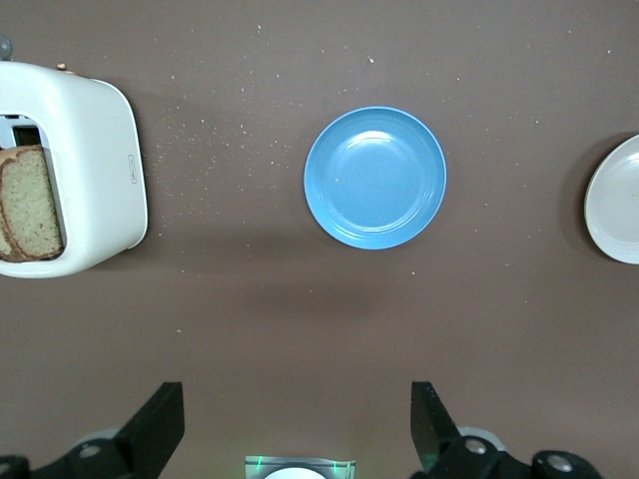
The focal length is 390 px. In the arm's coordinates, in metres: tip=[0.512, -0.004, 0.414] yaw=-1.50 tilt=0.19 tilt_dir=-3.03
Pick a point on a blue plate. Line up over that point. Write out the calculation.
Blue plate: pixel (375, 165)
Spot straight below the gripper: (313, 211)
Gap right in the picture: about 0.091 m
Gap up in the picture: about 0.061 m
Picture right, in the arm's axes = (cos(yaw), sin(yaw)) = (cos(-1.50), sin(-1.50)) = (0.071, -0.997)
Picture up, in the arm's axes = (-sin(yaw), cos(yaw)) = (0.997, 0.071)
Move = gap right * picture right + gap up * picture up = 0.091 * (0.071, -0.997) + 0.061 * (0.997, 0.071) = (0.067, -0.086) m
Goal = tip + move = (0.512, -0.004) + (0.067, -0.086) = (0.579, -0.090) m
Distance to move = sqrt(0.067^2 + (-0.086)^2) = 0.109 m
Lined up before the move (within 0.02 m)? 0.109 >= 0.02, so no
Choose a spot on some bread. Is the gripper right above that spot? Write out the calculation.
Bread: pixel (30, 229)
Spot straight below the gripper: (313, 211)
Gap right in the picture: about -0.268 m
Gap up in the picture: about 0.024 m (measured parallel to the ground, though from here the point appears below the landing spot)
Picture right, in the arm's axes = (cos(yaw), sin(yaw)) = (cos(-1.50), sin(-1.50)) = (0.071, -0.997)
Picture up, in the arm's axes = (-sin(yaw), cos(yaw)) = (0.997, 0.071)
Move = gap right * picture right + gap up * picture up = -0.268 * (0.071, -0.997) + 0.024 * (0.997, 0.071) = (0.005, 0.269) m
Goal = tip + move = (0.512, -0.004) + (0.005, 0.269) = (0.517, 0.265) m
Distance to move = sqrt(0.005^2 + 0.269^2) = 0.269 m
Lined up (within 0.02 m)? 0.269 >= 0.02, so no
